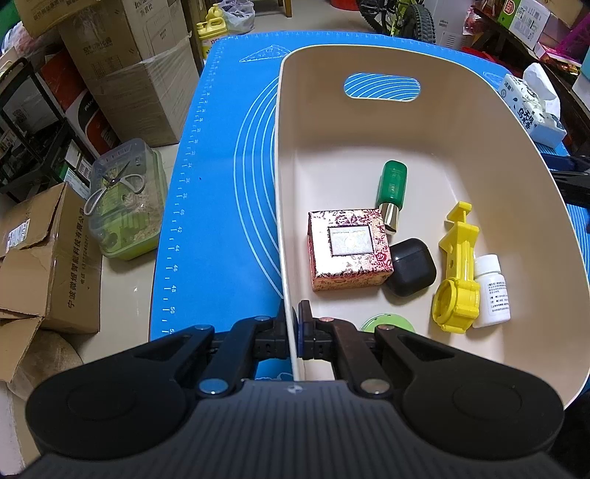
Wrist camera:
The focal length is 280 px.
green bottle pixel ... [391, 185]
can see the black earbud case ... Yes
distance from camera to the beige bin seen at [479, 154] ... 224 millimeters
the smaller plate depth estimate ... Not visible
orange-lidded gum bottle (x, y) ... Orange-lidded gum bottle not found
